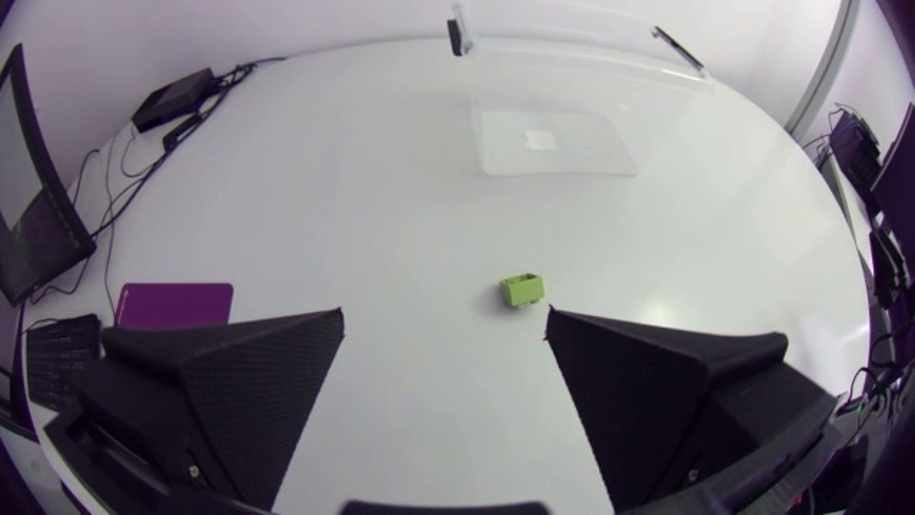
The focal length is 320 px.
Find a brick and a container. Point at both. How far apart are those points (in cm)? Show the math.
Brick: pixel (522, 291), depth ~ 27.3 cm
Container: pixel (556, 143), depth ~ 34.6 cm
Offset in the image plane ~ 16.5 cm
Depth offset = 34.6 - 27.3 = 7.3 cm
Distance = sqrt(offset in the image plane**2 + depth offset**2) = sqrt(16.5**2 + 7.3**2) = 18.0 cm
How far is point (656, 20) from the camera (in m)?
0.544
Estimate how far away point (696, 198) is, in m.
0.369
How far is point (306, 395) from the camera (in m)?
0.078
